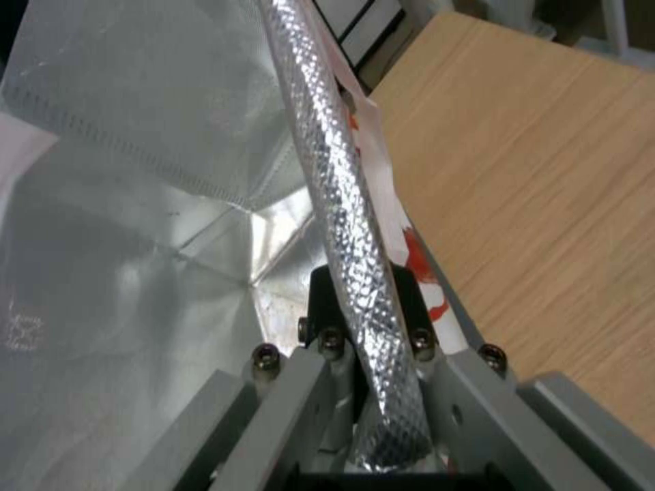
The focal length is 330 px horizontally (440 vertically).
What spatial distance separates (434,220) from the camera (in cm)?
40.3

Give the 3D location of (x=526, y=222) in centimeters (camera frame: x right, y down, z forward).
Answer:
(19.2, -1.9, 31.9)

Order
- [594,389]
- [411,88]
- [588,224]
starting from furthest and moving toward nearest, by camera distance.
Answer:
[411,88] > [588,224] > [594,389]

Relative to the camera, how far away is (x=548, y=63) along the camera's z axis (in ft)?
1.260

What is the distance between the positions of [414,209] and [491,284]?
5.69 inches

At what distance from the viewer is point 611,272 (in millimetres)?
252

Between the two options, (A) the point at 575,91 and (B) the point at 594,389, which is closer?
(B) the point at 594,389

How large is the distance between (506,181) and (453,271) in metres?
0.093

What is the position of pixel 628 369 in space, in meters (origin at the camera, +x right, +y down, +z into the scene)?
(0.203, 0.061, 0.222)

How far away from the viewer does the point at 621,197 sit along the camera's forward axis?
270 mm

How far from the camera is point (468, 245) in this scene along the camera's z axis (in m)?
0.354

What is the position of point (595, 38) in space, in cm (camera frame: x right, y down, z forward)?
(101.3, -59.9, 123.5)

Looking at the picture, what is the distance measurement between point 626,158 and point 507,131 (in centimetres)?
12.2

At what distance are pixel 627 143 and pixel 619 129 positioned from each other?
16mm

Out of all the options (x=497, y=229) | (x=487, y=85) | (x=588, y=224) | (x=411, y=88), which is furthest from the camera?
(x=411, y=88)

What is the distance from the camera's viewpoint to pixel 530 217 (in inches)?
12.49

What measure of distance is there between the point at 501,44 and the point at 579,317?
332mm

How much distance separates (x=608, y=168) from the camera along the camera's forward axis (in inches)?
11.30

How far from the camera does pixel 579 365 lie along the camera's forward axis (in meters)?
0.241

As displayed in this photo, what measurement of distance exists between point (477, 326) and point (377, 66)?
8.073ft

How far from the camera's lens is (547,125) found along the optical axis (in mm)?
349

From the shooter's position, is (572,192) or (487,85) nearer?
(572,192)

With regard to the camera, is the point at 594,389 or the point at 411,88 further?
the point at 411,88
